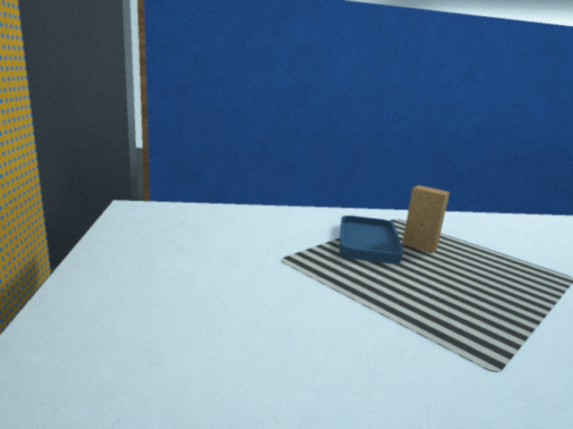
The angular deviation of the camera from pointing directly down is 71°.
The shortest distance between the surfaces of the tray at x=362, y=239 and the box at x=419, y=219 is 0.3 in.
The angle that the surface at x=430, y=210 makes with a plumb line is 0°.
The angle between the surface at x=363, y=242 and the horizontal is 0°.
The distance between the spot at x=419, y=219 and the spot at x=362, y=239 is 2.9 in.
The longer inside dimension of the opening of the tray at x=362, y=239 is 4.4 in.
